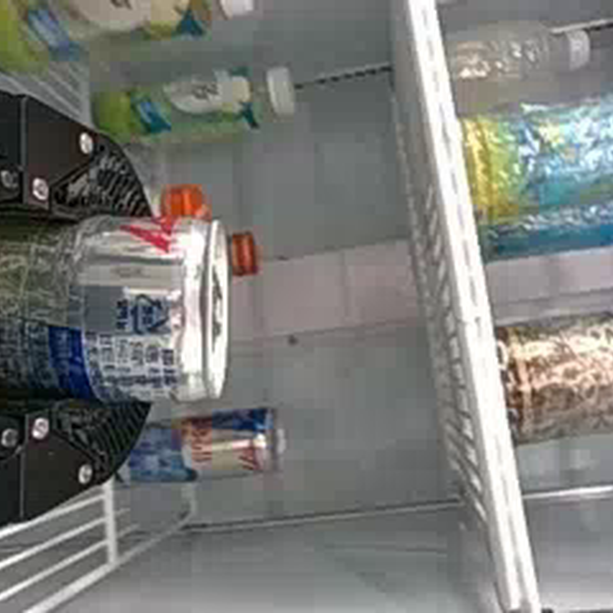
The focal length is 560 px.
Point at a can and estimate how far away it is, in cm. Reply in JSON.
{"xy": [220, 445], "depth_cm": 42.6}
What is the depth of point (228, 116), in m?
0.48
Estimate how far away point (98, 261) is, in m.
0.14
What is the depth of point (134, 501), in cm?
57.9
